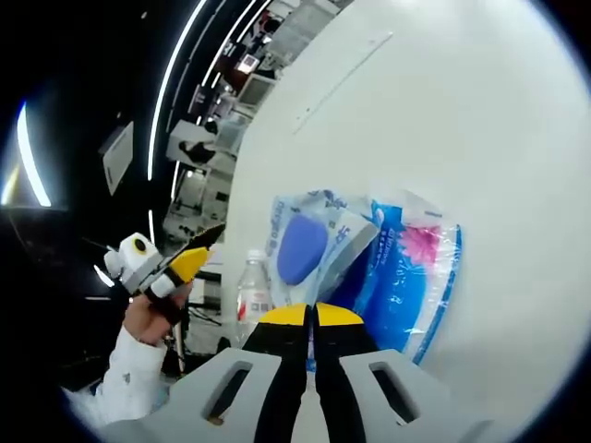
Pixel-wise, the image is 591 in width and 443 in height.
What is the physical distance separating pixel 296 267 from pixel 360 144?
0.498 ft

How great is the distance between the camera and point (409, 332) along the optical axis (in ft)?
0.299

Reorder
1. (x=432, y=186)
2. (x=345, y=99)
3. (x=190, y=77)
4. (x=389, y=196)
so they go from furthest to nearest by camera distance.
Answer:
(x=190, y=77), (x=345, y=99), (x=389, y=196), (x=432, y=186)

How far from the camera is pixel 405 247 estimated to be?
4.50 inches

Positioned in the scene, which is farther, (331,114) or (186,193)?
(186,193)

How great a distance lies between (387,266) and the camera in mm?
116

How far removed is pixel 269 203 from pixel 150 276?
26.0 centimetres

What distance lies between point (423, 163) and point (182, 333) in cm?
61.0

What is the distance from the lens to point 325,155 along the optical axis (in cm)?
26.4

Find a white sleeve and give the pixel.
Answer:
[131,374]

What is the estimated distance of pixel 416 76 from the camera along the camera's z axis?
155 millimetres

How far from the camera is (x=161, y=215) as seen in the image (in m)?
4.305

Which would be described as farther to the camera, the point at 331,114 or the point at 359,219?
the point at 331,114

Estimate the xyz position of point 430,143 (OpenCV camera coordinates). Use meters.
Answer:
(0.107, -0.061, 0.135)

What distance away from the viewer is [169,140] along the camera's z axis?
171.05 inches

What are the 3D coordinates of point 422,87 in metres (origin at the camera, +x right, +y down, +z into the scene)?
(0.123, -0.135, 0.147)

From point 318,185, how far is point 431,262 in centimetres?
18.2

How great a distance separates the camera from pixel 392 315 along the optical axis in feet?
0.338
